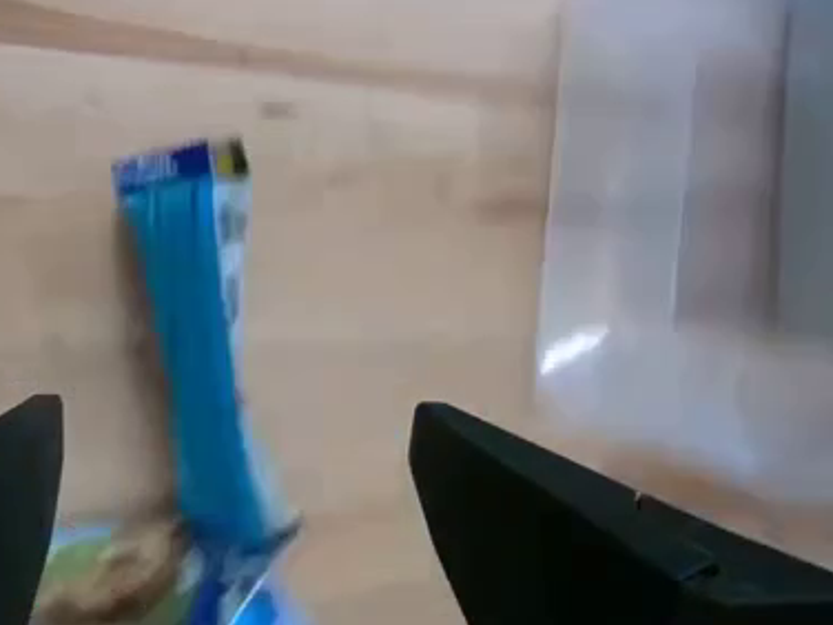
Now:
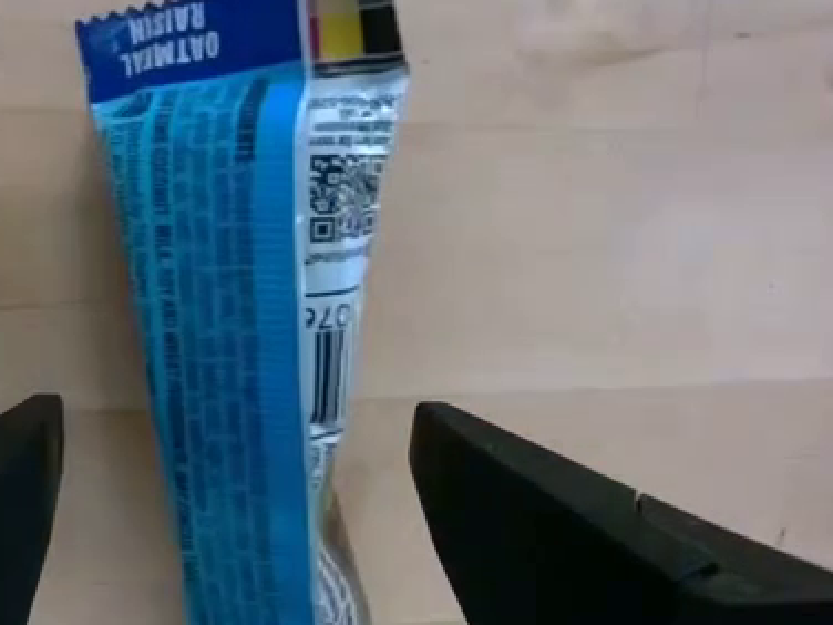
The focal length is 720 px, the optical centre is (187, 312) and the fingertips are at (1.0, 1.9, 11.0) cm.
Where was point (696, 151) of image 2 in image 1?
[381, 216]
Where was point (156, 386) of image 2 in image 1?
[159, 329]
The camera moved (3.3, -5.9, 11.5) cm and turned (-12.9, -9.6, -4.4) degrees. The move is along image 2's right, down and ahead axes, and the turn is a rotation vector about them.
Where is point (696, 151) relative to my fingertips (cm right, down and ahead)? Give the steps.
Match in image 1: (381, 216)
Lens distortion: small
With the camera's turn undone = (381, 216) rotated by (12.9, 9.6, 4.4) degrees = (549, 53)
Shift in x = 549 − 696 = -147 px
Pixels from centre = 549 − 187 = 362 px
Depth = (focal length × move right − pixels from centre × move ahead) ÷ shift = (720 × 3.3 − 362 × 11.5) ÷ (-147) = (2376 − 4163) ÷ (-147) = -1787 ÷ (-147) = 12.2 cm
Right of the camera = (x − centre x) × depth ÷ focal length = (696 − 187) × 12.2 ÷ 720 = 8.6 cm
Down from the camera = (y − centre y) × depth ÷ focal length = (151 − 312) × 12.2 ÷ 720 = -2.7 cm
From the fingertips = (right, down, depth) − fingertips = (8.6, -2.7, 12.2) − (1.0, 1.9, 11.0) = (7.6, -4.6, 1.2) cm
Is that point where the fingertips would close? no
